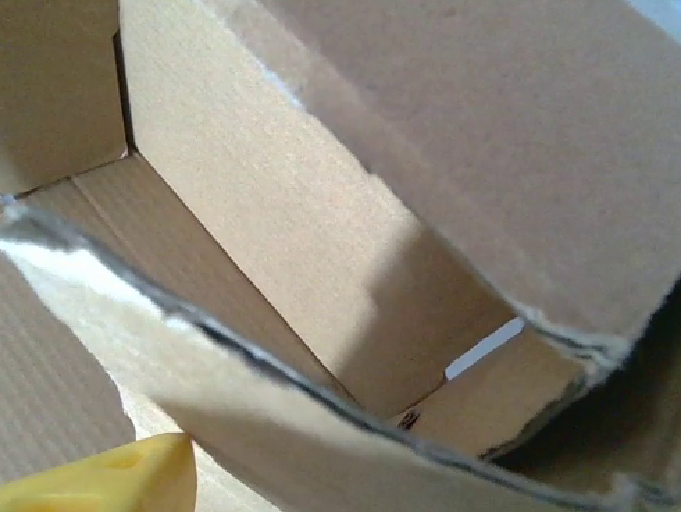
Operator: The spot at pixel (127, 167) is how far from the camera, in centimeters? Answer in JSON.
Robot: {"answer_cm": 21.2}
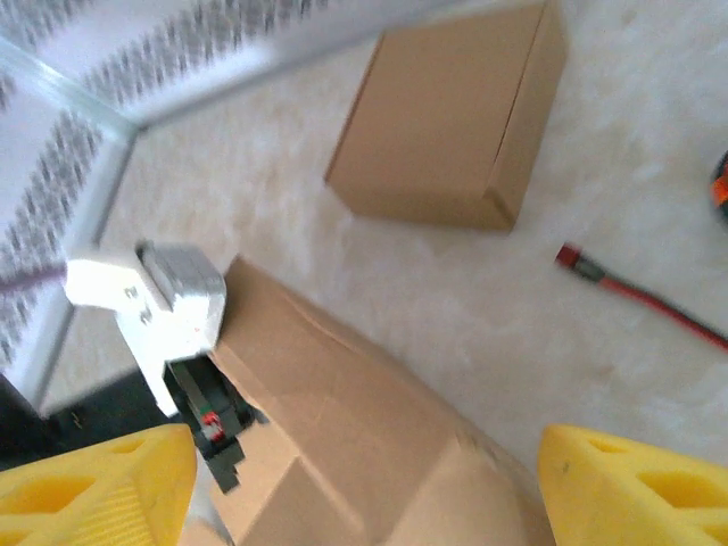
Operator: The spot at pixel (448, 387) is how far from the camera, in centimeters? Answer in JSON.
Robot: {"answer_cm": 30.8}
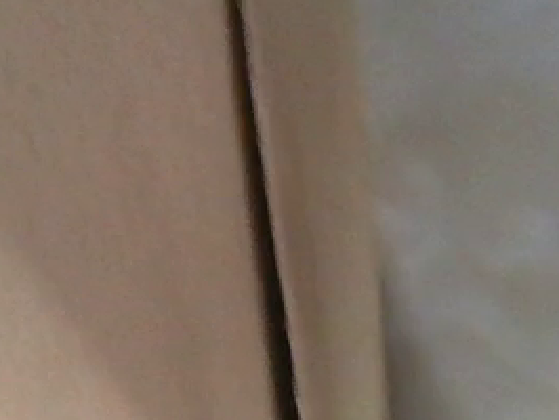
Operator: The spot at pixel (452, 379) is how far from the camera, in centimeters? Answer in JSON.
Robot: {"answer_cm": 13.1}
